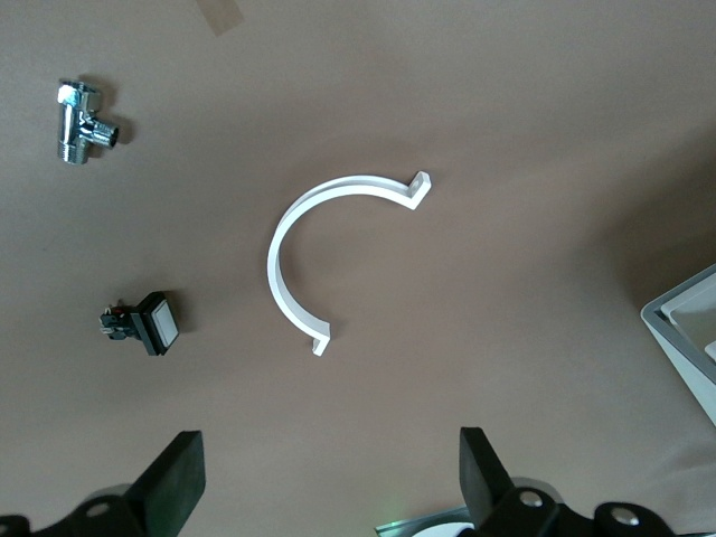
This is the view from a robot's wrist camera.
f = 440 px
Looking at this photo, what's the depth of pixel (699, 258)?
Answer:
42.0 cm or so.
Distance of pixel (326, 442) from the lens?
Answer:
Its depth is about 51.4 cm.
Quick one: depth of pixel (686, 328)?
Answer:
41.8 cm.
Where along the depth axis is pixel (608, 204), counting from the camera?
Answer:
I'd estimate 38.5 cm.
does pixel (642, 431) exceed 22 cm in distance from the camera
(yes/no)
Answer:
Yes
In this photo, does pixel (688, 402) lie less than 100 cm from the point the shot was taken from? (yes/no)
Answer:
Yes
